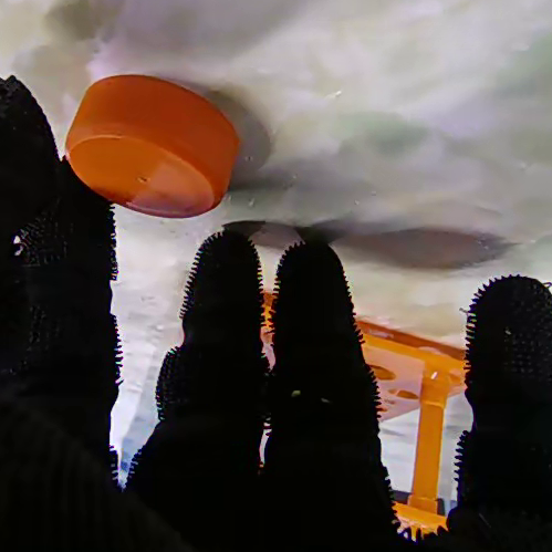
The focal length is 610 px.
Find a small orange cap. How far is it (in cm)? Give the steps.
Location: (153, 139)
Opposite edges: (75, 117), (231, 175)
Size in the image = √((231 - 75)² + (175 - 117)²) = 166 px
Actual size ≈ 3.3 cm
Depth = focal length × actual size / size in the image = 610 × 3.3 / 166 = 12.1 cm
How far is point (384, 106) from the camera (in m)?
0.105
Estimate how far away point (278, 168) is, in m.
0.132
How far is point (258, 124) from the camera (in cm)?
12.0
